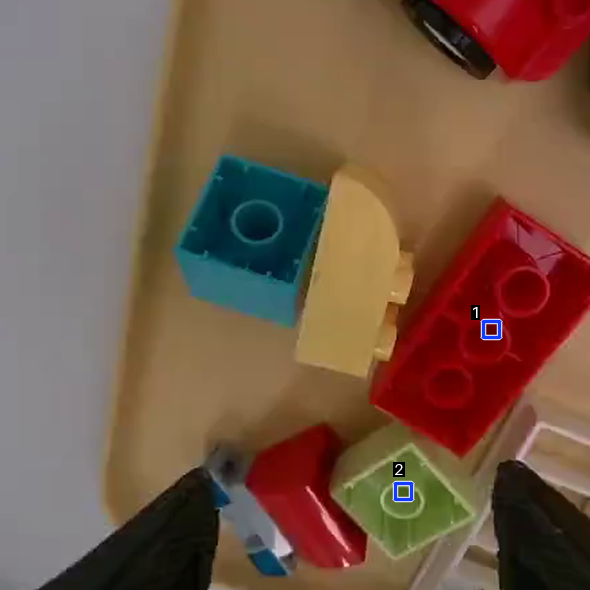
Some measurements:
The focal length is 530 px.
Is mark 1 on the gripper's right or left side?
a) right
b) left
a
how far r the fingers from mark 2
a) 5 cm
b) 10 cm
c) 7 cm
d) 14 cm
c
